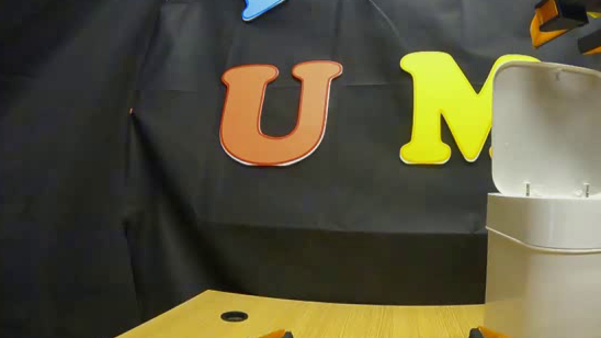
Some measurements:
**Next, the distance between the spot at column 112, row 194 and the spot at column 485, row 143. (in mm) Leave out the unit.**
855

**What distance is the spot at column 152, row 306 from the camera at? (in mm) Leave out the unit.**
783

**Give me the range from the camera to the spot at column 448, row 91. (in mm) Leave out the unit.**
697

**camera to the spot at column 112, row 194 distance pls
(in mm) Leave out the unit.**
753

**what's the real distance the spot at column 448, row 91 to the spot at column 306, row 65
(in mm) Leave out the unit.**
327

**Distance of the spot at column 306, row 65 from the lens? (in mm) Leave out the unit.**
785

